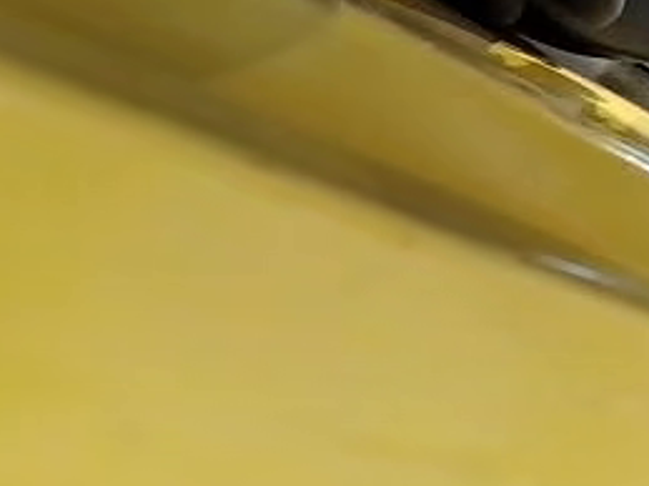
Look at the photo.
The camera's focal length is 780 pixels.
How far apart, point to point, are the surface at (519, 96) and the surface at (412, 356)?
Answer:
It comes to 2.4 cm.
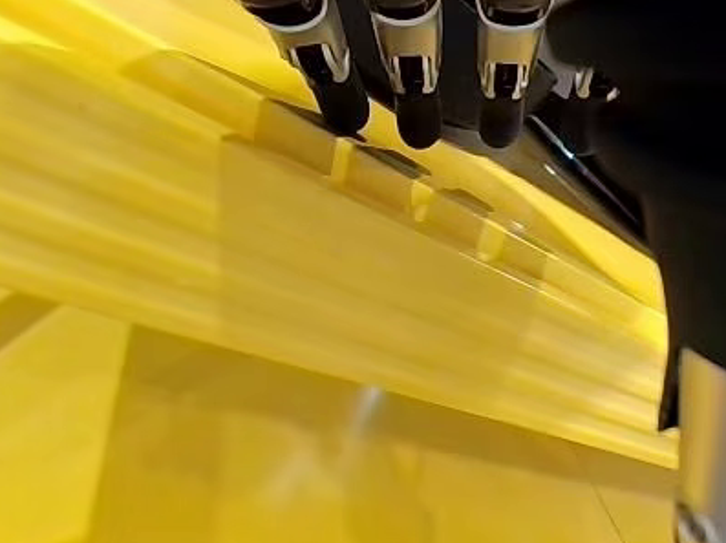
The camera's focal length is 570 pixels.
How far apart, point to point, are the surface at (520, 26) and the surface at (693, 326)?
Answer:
It comes to 10.8 cm.
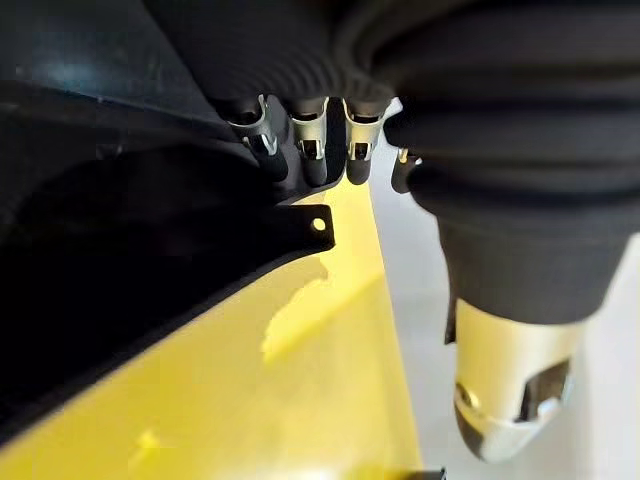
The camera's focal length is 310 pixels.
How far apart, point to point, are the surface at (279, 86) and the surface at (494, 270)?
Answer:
It comes to 6.2 cm.
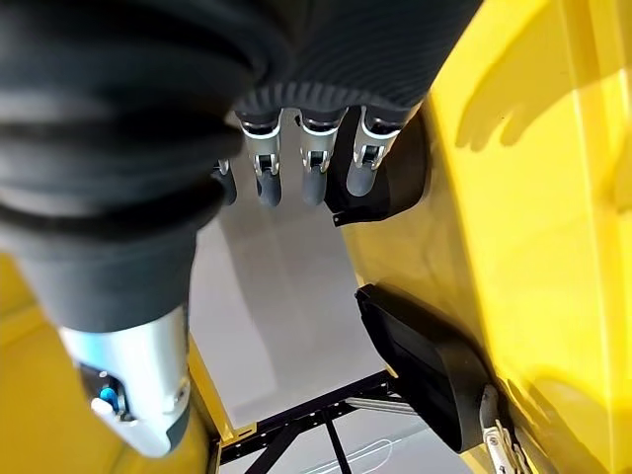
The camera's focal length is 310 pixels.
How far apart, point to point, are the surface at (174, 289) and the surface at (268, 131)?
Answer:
It comes to 10.0 cm.
